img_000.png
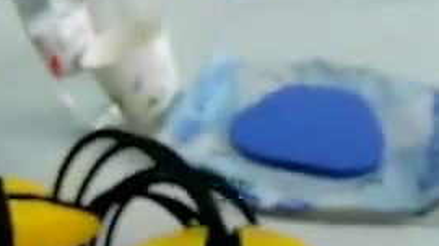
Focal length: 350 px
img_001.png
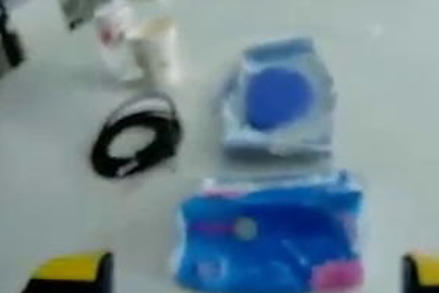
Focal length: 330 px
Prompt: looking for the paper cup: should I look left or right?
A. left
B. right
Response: A. left

